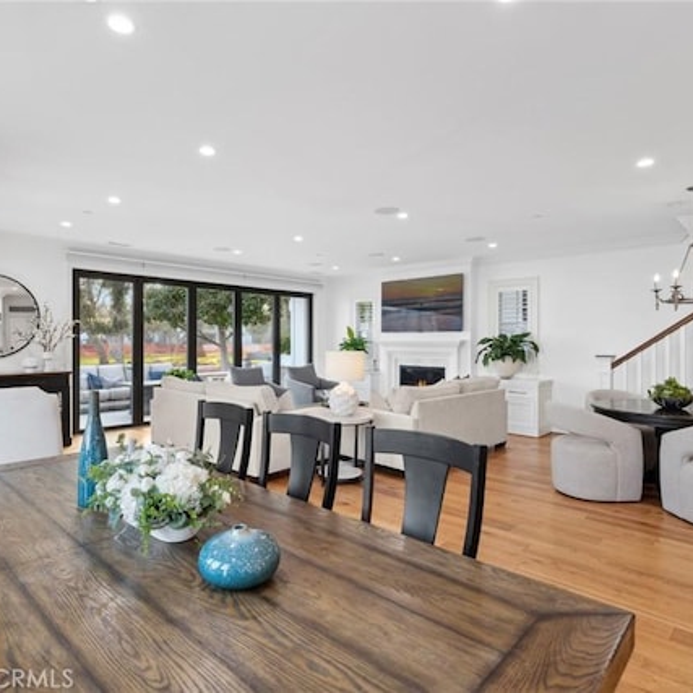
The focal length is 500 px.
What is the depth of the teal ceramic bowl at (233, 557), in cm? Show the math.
Edges: (197, 557), (280, 557)
True size ≈ 19.5 cm
Size in the image = 280 - 197 = 83 px
Distance from the camera = focal length × true size / size in the image = 500 × 19.5 / 83 = 117.5 cm
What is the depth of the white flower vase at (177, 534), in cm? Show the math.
Edges: (150, 533), (197, 534)
True size ≈ 13.5 cm
Size in the image = √((197 - 150)² + (534 - 533)²) = 47 px
Distance from the camera = focal length × true size / size in the image = 500 × 13.5 / 47 = 143.6 cm
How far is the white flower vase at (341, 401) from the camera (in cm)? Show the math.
Edges: (343, 382), (343, 416)
True size ≈ 30.2 cm
Size in the image = 416 - 382 = 34 px
Distance from the camera = focal length × true size / size in the image = 500 × 30.2 / 34 = 444.1 cm
